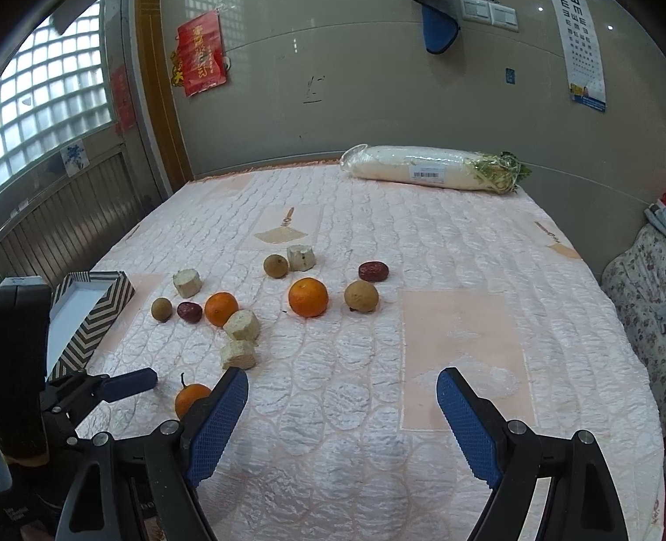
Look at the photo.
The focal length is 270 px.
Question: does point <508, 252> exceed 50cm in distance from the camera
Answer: No

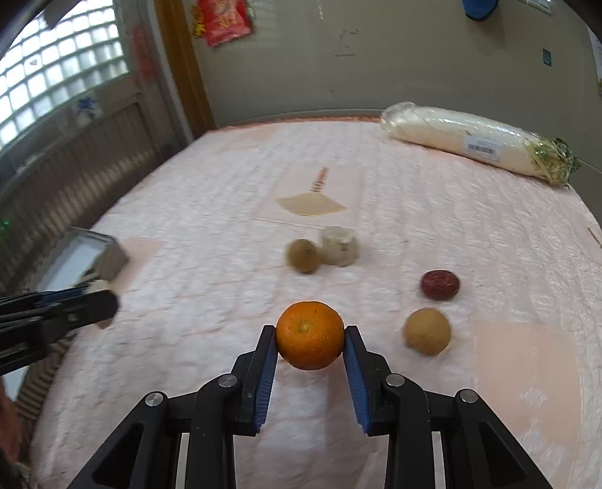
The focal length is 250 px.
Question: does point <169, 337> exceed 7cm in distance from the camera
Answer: Yes

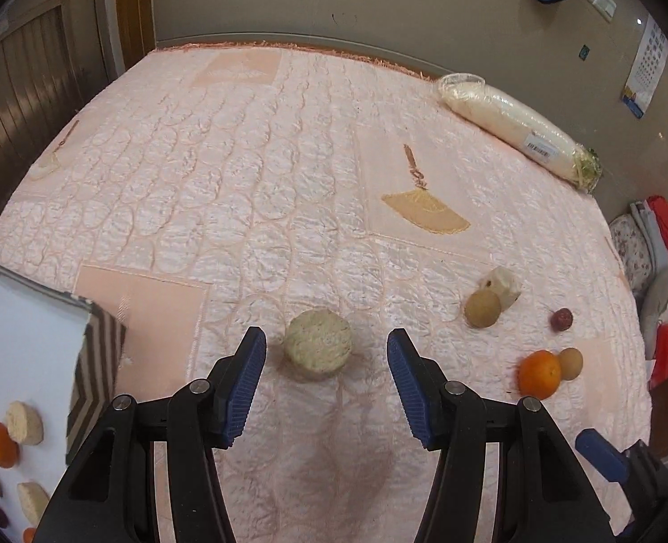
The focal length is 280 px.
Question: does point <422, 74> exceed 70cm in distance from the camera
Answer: No

